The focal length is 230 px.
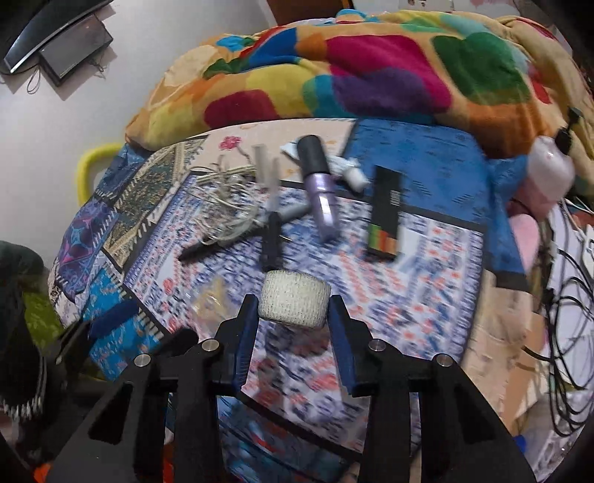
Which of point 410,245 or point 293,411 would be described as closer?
point 293,411

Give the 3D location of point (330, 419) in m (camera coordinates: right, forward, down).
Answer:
(0.024, 0.108, 0.105)

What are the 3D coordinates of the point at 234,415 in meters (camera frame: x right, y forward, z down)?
(-0.039, 0.125, 0.120)

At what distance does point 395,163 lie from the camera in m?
0.174

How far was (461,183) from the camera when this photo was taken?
0.144m

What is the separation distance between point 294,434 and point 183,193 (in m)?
0.274

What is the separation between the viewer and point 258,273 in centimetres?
17.1

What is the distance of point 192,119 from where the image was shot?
13.90 inches

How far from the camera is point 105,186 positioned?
415mm

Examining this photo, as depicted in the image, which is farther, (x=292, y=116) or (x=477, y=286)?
(x=292, y=116)

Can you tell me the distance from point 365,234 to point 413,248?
3.6 centimetres

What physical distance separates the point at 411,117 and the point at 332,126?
102 mm

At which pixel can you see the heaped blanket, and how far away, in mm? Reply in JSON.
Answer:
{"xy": [371, 74], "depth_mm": 212}

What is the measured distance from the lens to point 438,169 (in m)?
0.157

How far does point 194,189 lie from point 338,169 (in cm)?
17.1

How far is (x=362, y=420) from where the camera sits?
10.1cm

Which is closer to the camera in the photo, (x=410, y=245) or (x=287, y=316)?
(x=287, y=316)

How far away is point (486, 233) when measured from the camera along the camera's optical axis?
0.121 metres
